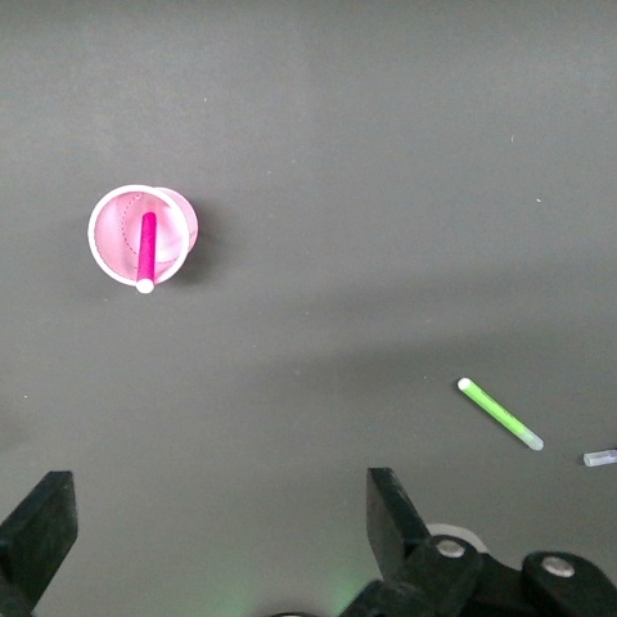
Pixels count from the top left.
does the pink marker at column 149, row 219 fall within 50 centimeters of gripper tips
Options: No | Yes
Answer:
Yes
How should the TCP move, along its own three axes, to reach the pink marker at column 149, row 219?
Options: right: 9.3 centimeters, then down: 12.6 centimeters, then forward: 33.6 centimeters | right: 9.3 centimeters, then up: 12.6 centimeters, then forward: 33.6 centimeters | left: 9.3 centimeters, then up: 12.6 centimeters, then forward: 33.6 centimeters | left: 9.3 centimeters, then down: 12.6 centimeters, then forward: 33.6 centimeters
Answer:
left: 9.3 centimeters, then up: 12.6 centimeters, then forward: 33.6 centimeters
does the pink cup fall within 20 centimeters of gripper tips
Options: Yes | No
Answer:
No
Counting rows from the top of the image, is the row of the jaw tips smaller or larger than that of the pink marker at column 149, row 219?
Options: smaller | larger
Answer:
larger
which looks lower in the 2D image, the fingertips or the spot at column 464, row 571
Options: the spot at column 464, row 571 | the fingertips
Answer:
the spot at column 464, row 571
